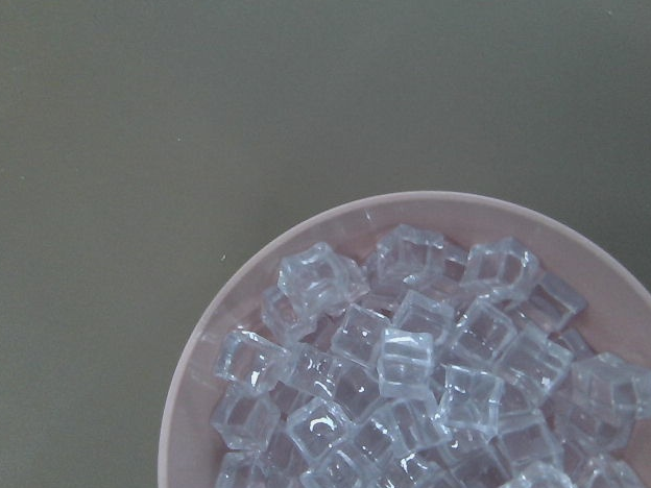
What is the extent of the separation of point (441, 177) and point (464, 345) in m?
0.11

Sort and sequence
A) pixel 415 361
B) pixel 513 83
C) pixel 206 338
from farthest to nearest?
1. pixel 513 83
2. pixel 415 361
3. pixel 206 338

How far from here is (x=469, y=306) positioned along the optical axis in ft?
0.71

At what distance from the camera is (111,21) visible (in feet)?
1.02

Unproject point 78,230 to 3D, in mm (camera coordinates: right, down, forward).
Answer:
(-148, -8, 292)

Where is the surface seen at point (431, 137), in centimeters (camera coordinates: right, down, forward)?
(6.3, -6.4, 28.9)

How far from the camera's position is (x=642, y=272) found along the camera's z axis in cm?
27.1

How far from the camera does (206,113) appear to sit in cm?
29.9

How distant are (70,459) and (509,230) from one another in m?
0.26

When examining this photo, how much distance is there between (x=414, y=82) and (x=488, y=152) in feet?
0.20

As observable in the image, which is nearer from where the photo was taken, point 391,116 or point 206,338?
point 206,338

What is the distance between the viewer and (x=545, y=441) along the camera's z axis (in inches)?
8.22

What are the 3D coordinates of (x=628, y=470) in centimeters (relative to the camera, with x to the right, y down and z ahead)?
(12.6, 9.4, 20.0)

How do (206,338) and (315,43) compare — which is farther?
(315,43)

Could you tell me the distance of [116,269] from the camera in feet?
0.94

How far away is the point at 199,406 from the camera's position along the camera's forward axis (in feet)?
0.65

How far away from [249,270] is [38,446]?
19.0cm

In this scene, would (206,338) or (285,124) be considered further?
(285,124)

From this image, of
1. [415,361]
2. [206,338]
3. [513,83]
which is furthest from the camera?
[513,83]

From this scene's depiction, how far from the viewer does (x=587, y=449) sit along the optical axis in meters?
0.20

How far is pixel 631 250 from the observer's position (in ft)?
0.90

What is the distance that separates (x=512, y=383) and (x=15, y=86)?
1.104 ft

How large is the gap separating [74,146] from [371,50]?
19.3 centimetres
